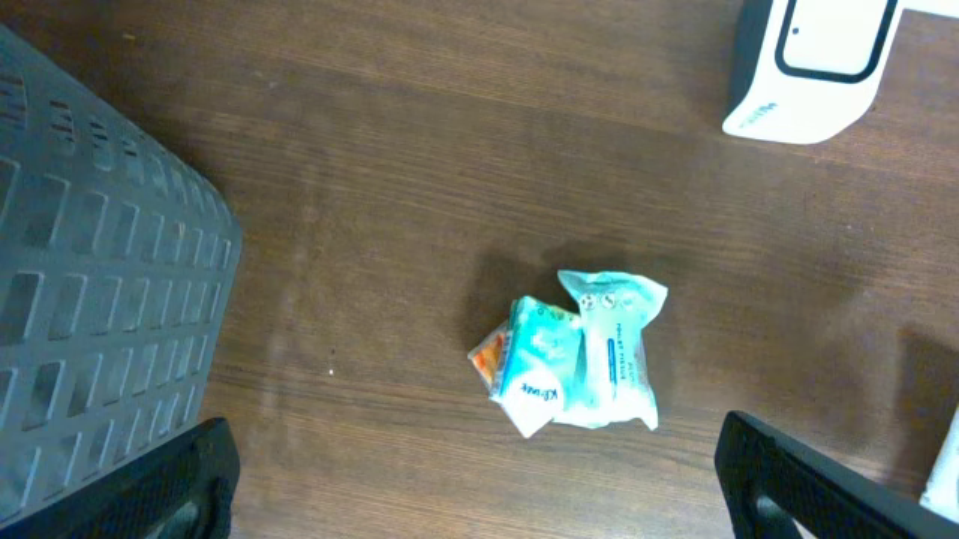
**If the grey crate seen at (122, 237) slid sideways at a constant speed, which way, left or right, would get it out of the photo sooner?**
Left.

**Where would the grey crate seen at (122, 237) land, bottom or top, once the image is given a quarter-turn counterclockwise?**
Bottom.

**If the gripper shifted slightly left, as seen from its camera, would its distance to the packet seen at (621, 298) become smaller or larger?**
Larger.

